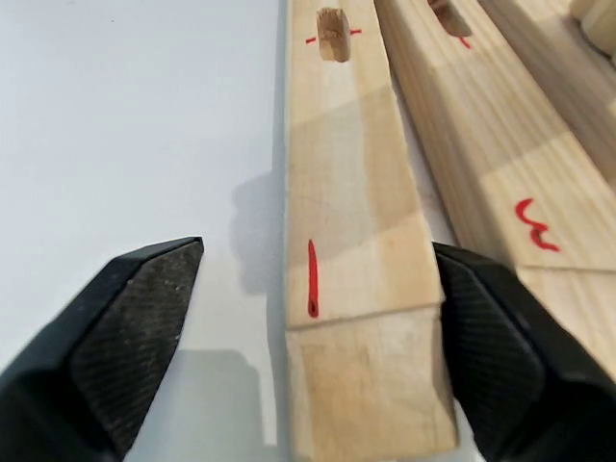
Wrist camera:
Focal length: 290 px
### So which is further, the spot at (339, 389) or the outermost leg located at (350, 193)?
the outermost leg located at (350, 193)

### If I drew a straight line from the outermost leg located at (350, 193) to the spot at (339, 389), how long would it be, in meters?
0.051m

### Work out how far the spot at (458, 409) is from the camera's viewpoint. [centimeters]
7.2cm

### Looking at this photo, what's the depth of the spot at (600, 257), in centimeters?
7.5cm

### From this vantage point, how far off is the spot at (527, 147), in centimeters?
9.1cm

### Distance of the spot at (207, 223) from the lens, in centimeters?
10.2cm

